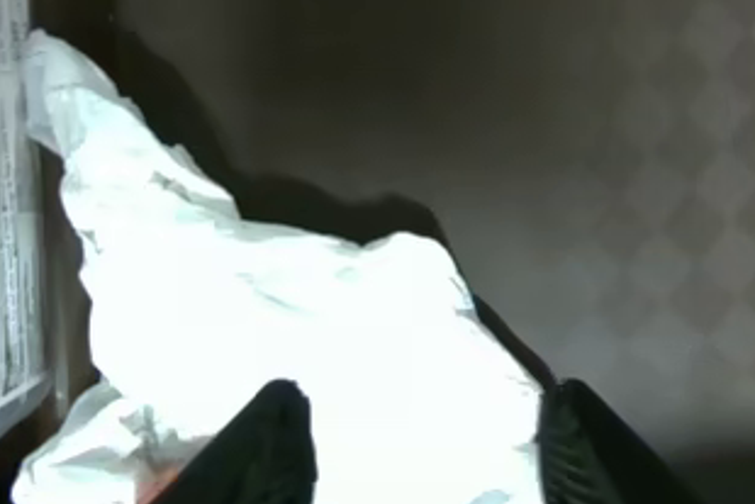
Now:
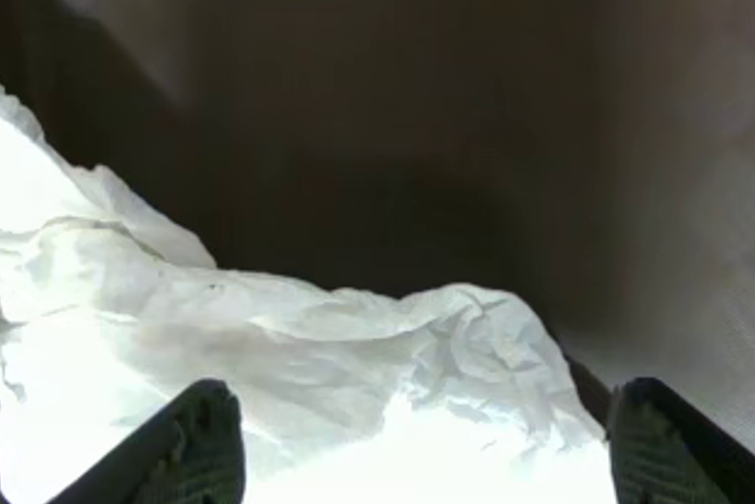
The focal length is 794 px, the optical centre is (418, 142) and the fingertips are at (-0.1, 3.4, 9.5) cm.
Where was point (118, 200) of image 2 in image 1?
[185, 169]
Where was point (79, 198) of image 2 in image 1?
[164, 165]
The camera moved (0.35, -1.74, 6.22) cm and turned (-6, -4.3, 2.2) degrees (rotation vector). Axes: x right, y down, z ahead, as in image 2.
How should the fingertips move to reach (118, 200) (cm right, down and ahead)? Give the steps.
Same point in image 1: (185, 169)
Lens distortion: small
With the camera's turn undone = (185, 169) rotated by (6, 4.3, -2.2) degrees = (248, 94)
Disparity in x = 248 − 118 = 130 px
Pixels from centre = 248 − 418 = -170 px
Depth = (focal length × move right − pixels from centre × move ahead) ÷ disparity = (794 × 0.35 − (-170) × 6.22) ÷ 130 = (277.9 − (-1057.4)) ÷ 130 = 1335.3 ÷ 130 = 10.3 cm
Right of the camera = (x − centre x) × depth ÷ focal length = (118 − 418) × 10.3 ÷ 794 = -3.9 cm
Down from the camera = (y − centre y) × depth ÷ focal length = (200 − 142) × 10.3 ÷ 794 = 0.8 cm
Offset = (right, down, depth) − fingertips = (-3.9, 0.8, 10.3) − (-0.1, 3.4, 9.5) = (-3.8, -2.6, 0.8) cm
If I closed now, would that point be between the fingertips? no
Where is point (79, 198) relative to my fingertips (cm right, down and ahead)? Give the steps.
Same point in image 1: (164, 165)
Lens distortion: small
With the camera's turn undone = (164, 165) rotated by (6, 4.3, -2.2) degrees = (227, 91)
Disparity in x = 227 − 79 = 148 px
Pixels from centre = 227 − 418 = -191 px
Depth = (focal length × move right − pixels from centre × move ahead) ÷ disparity = (794 × 0.35 − (-191) × 6.22) ÷ 148 = (277.9 − (-1188.02)) ÷ 148 = 1465.92 ÷ 148 = 9.9 cm
Right of the camera = (x − centre x) × depth ÷ focal length = (79 − 418) × 9.9 ÷ 794 = -4.2 cm
Down from the camera = (y − centre y) × depth ÷ focal length = (198 − 142) × 9.9 ÷ 794 = 0.7 cm
Offset = (right, down, depth) − fingertips = (-4.2, 0.7, 9.9) − (-0.1, 3.4, 9.5) = (-4.1, -2.7, 0.4) cm
If I closed now, would that point be between the fingertips? no
